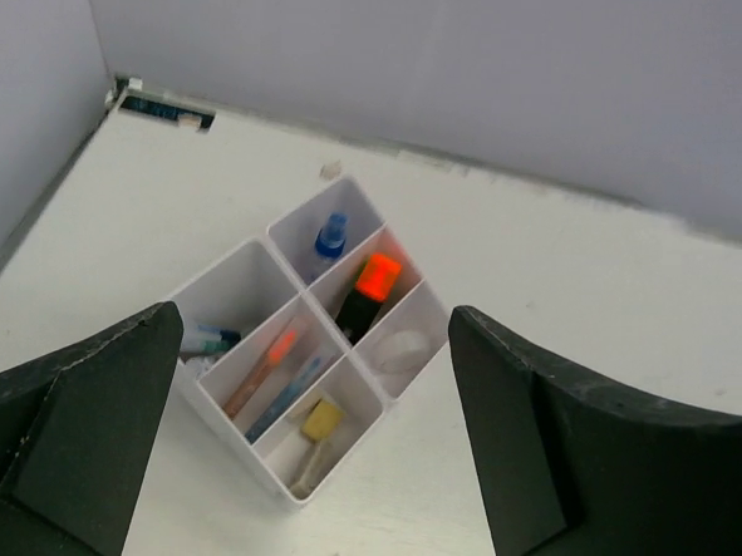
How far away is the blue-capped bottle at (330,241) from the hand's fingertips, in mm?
Looks like 235 millimetres.

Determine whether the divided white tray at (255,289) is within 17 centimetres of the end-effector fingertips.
No

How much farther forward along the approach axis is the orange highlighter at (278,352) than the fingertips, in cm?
It's 9.9 centimetres.

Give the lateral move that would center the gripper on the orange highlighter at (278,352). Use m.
Approximately 0.035 metres left.

